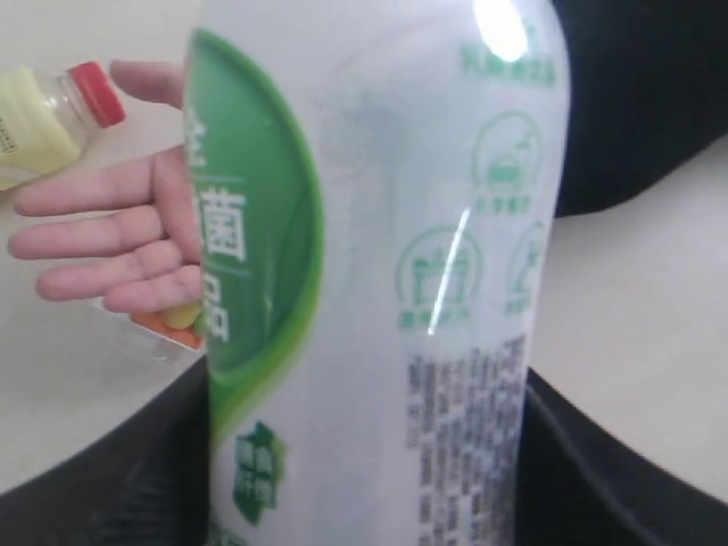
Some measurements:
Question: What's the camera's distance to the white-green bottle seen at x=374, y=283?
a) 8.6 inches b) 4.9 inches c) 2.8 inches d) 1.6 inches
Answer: c) 2.8 inches

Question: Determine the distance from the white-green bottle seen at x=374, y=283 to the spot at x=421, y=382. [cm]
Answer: 1.5 centimetres

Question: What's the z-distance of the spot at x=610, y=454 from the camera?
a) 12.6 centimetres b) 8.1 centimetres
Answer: b) 8.1 centimetres

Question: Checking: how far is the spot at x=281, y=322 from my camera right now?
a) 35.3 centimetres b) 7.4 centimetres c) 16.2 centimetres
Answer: b) 7.4 centimetres

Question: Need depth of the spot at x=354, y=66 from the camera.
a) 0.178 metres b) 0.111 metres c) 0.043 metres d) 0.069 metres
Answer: d) 0.069 metres

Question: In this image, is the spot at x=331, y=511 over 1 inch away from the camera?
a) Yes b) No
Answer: a) Yes

